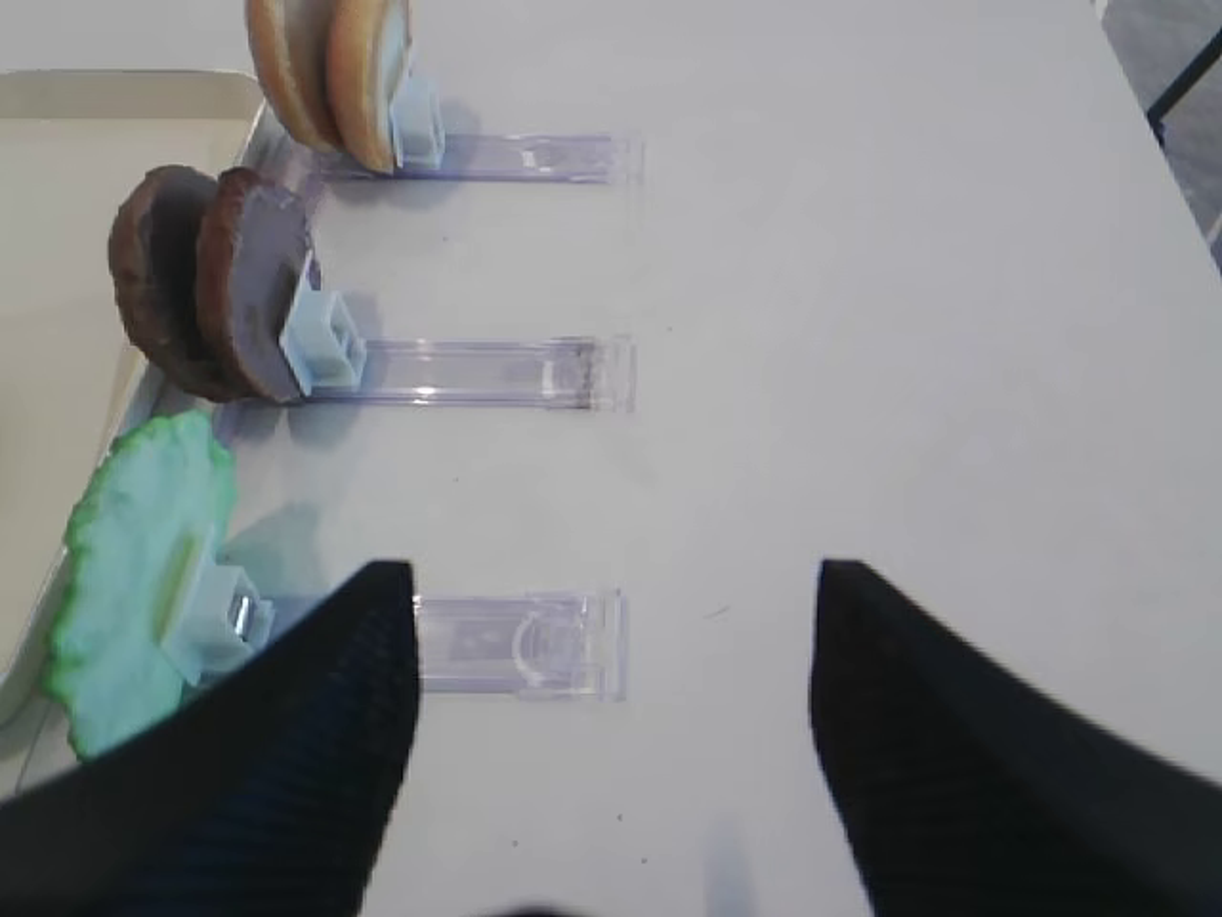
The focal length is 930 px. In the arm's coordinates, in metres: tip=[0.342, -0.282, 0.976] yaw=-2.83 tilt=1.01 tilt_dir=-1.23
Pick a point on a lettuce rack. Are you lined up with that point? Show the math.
Lettuce rack: at (518, 644)
Where the gripper would land, going straight down: (633, 906)
Error right in the image ≈ -0.040 m
Error up in the image ≈ 0.083 m
Image right, in the arm's axes = (cos(yaw), sin(yaw)) = (cos(-2.83), sin(-2.83)) = (-0.952, -0.307)
Image up, in the arm's axes = (-sin(yaw), cos(yaw)) = (0.307, -0.952)
Move = error right * image right + error up * image up = -0.040 * (-0.952, -0.307) + 0.083 * (0.307, -0.952) = (0.064, -0.067) m
Goal = tip + move = (0.342, -0.282) + (0.064, -0.067) = (0.406, -0.349) m
Length of the move = sqrt(0.064^2 + (-0.067)^2) = 0.093 m
Lined up (within 0.02 m)? 0.093 >= 0.02, so no
